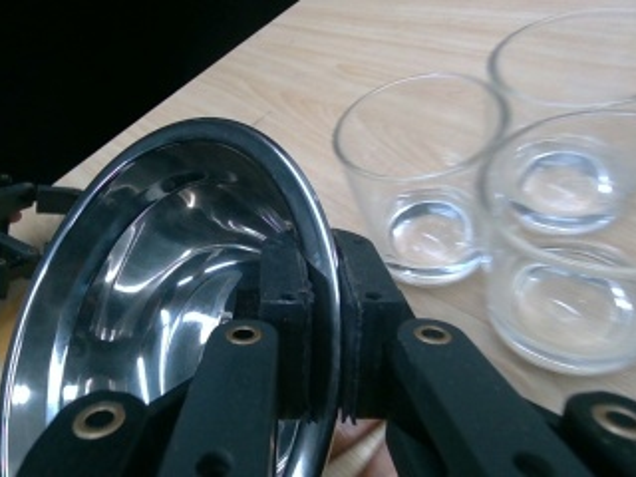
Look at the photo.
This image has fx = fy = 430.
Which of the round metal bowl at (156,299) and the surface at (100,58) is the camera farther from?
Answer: The surface at (100,58) is farther.
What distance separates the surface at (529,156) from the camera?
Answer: That's 25.2 cm.
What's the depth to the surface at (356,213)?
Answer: About 28.4 cm from the camera.
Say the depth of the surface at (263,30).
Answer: The camera is 50.7 cm from the surface at (263,30).
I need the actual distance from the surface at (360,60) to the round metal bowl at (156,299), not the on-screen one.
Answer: Close to 31.6 cm.
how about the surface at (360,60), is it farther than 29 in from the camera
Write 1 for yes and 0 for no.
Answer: 0
